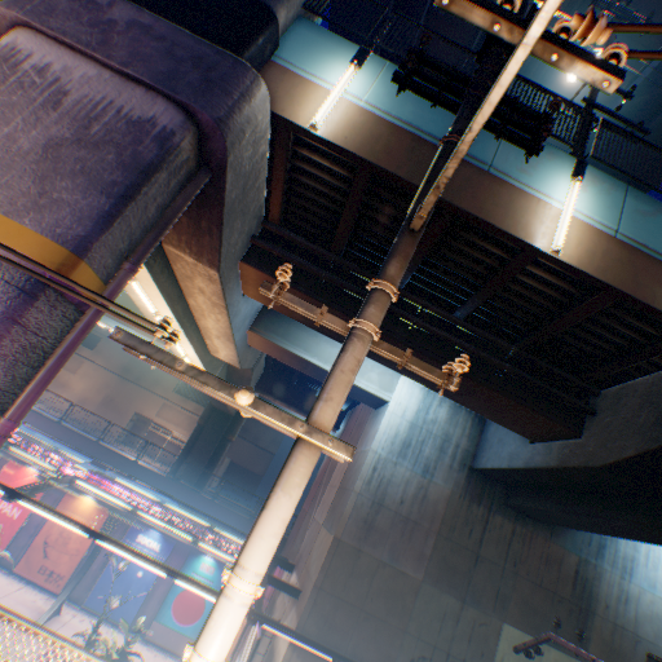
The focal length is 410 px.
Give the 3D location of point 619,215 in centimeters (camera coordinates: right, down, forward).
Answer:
(579, -232, 805)

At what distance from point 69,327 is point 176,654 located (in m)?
23.1

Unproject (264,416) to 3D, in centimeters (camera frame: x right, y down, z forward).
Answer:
(-45, 59, 287)

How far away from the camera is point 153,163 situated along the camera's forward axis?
20.2ft

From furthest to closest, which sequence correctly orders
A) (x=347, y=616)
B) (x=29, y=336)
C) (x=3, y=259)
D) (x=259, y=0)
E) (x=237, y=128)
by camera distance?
(x=347, y=616) → (x=259, y=0) → (x=237, y=128) → (x=29, y=336) → (x=3, y=259)

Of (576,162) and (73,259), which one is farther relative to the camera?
(576,162)

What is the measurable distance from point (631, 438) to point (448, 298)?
16.3ft

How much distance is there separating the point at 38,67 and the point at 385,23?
256 inches

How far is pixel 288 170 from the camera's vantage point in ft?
30.1

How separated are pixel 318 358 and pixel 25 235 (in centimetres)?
1087

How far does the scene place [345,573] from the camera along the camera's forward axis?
13361 millimetres

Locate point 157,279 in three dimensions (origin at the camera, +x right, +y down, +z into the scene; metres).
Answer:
(-4.11, -1.22, 9.91)

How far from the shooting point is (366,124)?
7.84 meters

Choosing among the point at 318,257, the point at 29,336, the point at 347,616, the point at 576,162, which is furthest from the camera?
the point at 347,616

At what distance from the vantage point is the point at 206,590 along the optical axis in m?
11.1

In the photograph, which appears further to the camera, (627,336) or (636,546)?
(636,546)

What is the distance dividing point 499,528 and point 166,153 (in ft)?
49.7

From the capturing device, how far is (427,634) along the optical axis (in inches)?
518

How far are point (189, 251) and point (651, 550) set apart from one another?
18724 mm

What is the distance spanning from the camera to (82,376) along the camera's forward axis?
44830 millimetres

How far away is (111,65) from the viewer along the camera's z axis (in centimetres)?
636

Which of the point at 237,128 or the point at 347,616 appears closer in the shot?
the point at 237,128

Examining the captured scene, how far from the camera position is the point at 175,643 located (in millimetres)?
21872
